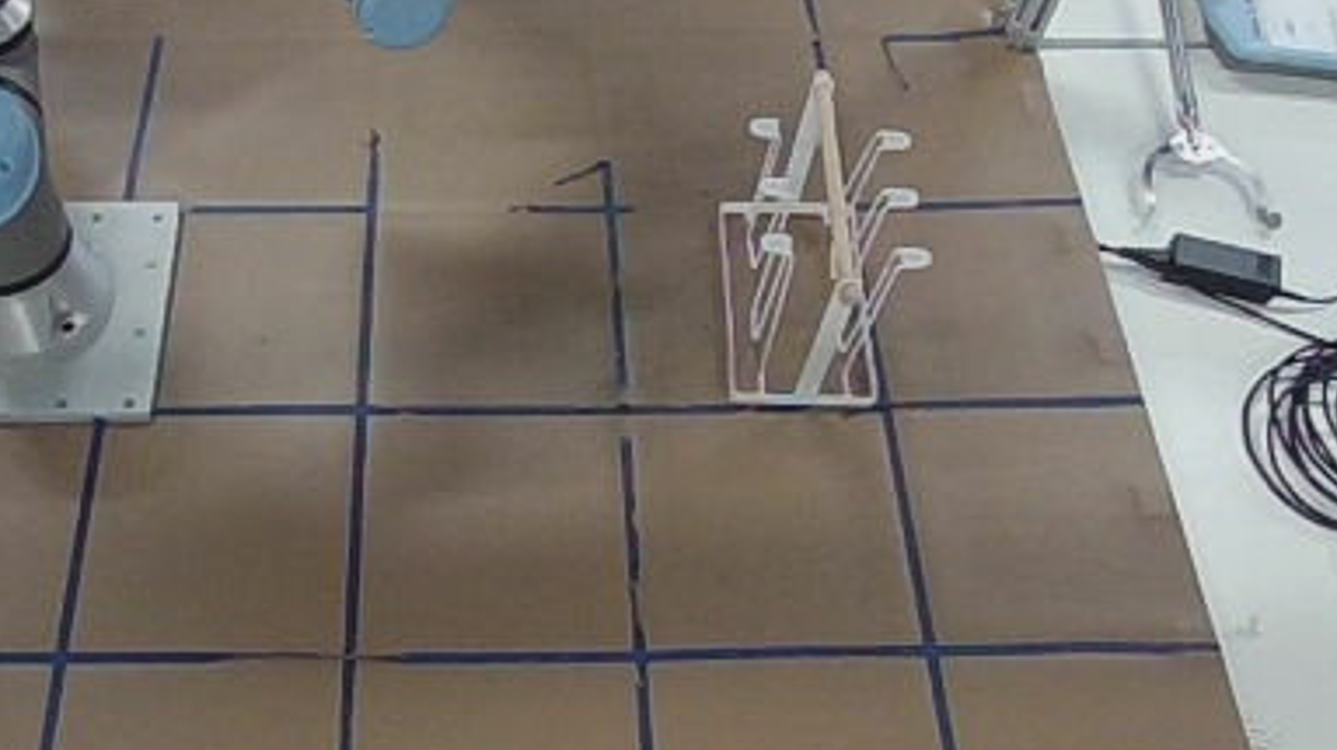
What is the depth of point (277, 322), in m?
1.228
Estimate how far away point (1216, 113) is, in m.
1.453
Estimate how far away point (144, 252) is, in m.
1.256
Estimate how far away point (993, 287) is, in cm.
124.0
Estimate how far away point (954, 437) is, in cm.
115.8
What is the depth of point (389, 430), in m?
1.172
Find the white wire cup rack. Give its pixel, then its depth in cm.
(804, 277), 124.4 cm
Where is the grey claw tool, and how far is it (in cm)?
(1188, 134), 141.8 cm
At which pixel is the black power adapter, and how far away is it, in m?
(1234, 266), 1.327 m
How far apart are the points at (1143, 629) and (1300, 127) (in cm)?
74.0
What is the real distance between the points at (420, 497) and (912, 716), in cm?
44.8
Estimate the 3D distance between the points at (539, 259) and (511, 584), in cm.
34.9
